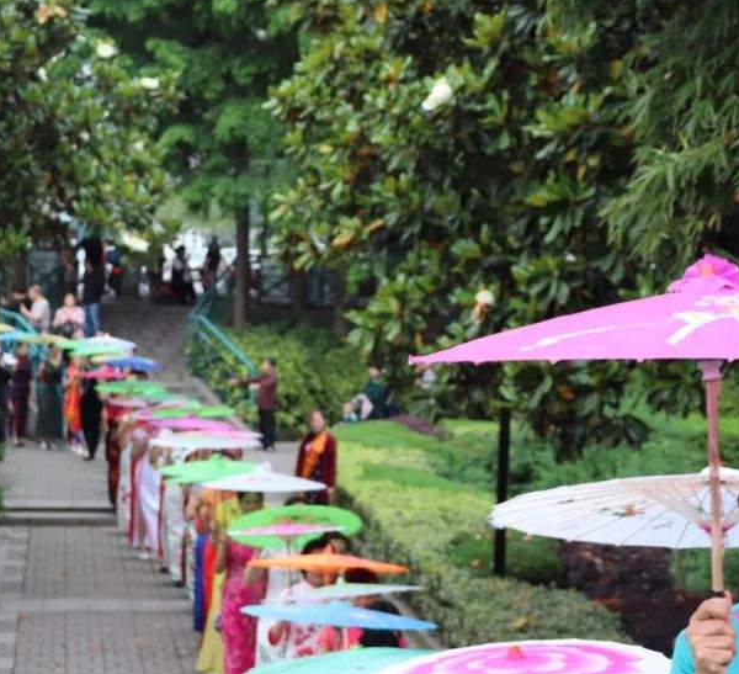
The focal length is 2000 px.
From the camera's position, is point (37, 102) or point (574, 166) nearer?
point (574, 166)

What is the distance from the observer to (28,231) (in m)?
20.9

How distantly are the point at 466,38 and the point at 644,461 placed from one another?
7979mm

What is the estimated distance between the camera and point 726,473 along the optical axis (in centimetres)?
614

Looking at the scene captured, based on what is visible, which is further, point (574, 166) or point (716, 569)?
point (574, 166)

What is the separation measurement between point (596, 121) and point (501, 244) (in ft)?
5.48

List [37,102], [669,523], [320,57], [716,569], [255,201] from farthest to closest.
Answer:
1. [255,201]
2. [37,102]
3. [320,57]
4. [669,523]
5. [716,569]

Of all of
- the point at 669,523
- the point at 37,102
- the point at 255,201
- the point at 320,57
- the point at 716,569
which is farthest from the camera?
the point at 255,201

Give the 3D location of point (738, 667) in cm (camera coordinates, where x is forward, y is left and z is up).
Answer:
(430, -80, -72)

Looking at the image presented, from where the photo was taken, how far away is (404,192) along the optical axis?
15035 millimetres

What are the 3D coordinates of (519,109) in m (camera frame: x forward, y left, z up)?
(14.73, -1.10, 1.68)

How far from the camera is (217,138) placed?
3928 cm

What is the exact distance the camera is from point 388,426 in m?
29.2

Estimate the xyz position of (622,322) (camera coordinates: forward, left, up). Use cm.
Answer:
(468, -59, 3)

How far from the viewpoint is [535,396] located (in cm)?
1379

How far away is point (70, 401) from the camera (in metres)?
33.7

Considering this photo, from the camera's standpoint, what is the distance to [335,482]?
20883 millimetres

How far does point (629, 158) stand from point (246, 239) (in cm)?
2927

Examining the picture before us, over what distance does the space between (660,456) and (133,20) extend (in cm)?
2029

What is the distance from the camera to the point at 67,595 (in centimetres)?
2182

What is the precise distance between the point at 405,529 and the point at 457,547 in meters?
0.88

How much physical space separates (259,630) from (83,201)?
7.72 meters
